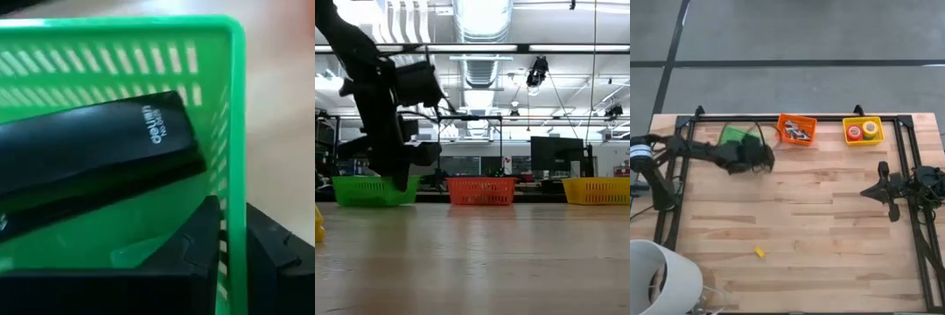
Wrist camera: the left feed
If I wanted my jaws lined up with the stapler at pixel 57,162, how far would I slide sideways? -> left 6.0 centimetres
